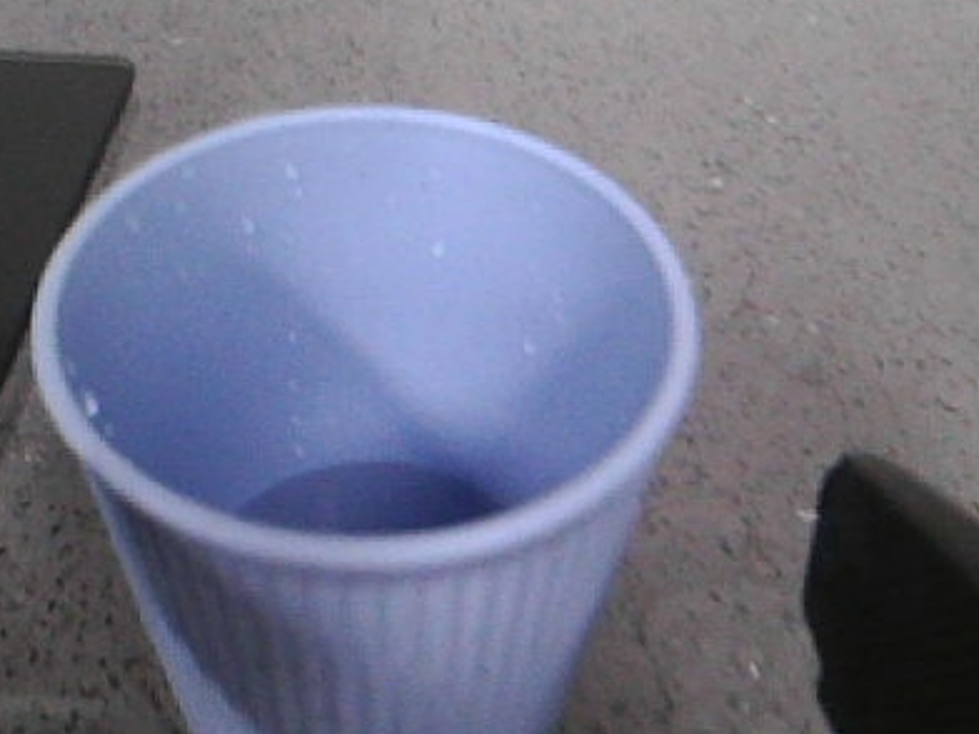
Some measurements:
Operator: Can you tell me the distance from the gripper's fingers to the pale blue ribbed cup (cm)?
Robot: 10.2
